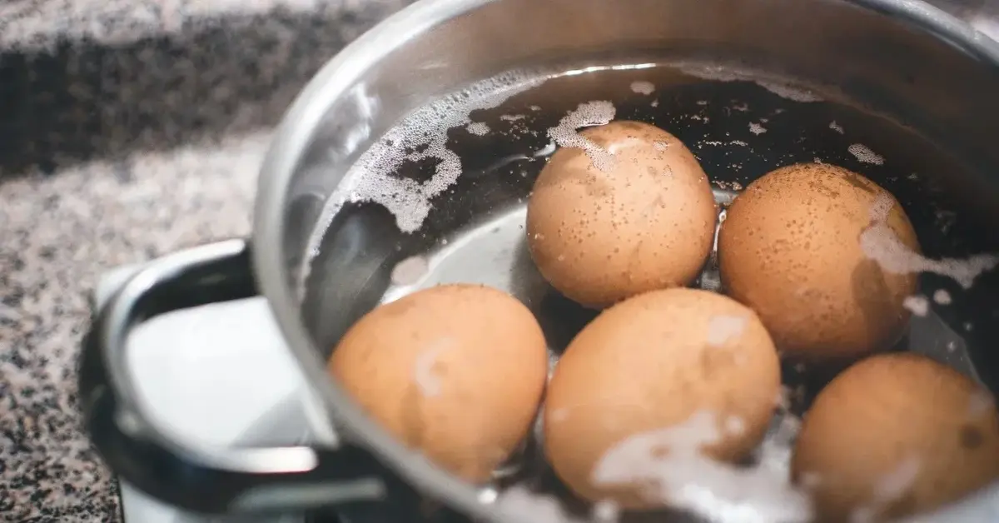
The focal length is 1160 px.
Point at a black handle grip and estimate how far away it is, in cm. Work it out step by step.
Location: (190, 459)
Edges: (109, 300), (291, 507)
Span in pixels = sqrt((291 - 109)**2 + (507 - 300)**2) = 276 px
Real span ~ 5.3 cm
Distance from the camera = focal length * real span / span in pixels = 1160 * 5.3 / 276 = 22.3 cm
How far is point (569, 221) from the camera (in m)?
0.29
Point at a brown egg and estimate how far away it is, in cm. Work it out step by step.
Location: (658, 384)
Edges: (544, 438), (768, 336)
Span in pixels = sqrt((768 - 544)**2 + (438 - 336)**2) = 246 px
Real span ~ 5.4 cm
Distance from the camera = focal length * real span / span in pixels = 1160 * 5.4 / 246 = 25.5 cm
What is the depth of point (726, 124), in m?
0.35
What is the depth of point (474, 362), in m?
0.26
